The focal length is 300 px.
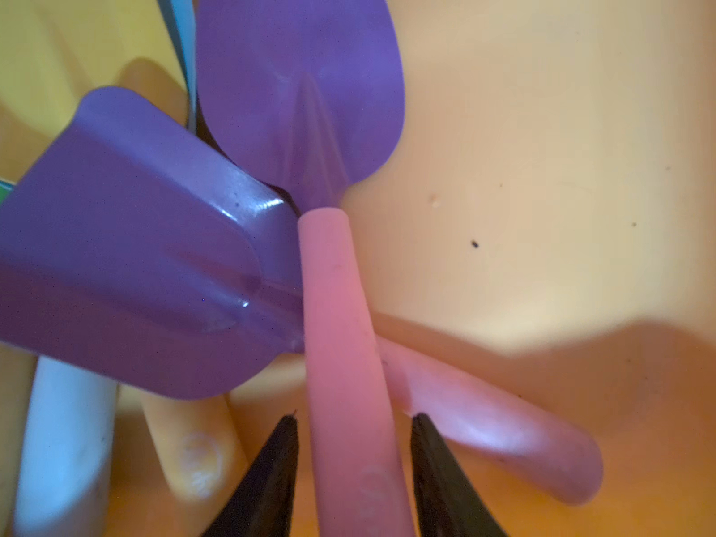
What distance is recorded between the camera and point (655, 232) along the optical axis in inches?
4.74

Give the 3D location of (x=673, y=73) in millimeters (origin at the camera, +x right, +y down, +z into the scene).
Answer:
(121, -70, 116)

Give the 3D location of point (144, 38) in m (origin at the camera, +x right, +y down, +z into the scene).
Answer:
(-0.065, -0.065, 0.088)

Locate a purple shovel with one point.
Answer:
(332, 279)

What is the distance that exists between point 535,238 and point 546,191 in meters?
0.017

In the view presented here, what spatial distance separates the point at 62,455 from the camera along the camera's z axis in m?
0.092

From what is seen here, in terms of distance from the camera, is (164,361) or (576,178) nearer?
(164,361)

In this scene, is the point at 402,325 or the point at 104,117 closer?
the point at 104,117

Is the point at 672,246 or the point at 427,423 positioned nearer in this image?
the point at 427,423

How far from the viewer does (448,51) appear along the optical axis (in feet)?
0.374

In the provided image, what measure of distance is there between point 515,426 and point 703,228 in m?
0.107

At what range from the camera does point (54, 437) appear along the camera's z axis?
91 millimetres

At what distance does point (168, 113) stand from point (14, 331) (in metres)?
0.069

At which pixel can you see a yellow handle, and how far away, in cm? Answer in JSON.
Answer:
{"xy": [195, 458], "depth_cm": 9.9}

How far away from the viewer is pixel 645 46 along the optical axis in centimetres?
11.5

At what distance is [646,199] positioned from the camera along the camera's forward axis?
119 millimetres

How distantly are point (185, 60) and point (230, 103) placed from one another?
0.017m

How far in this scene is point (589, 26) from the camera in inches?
4.49

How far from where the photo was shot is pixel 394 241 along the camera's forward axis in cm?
11.8
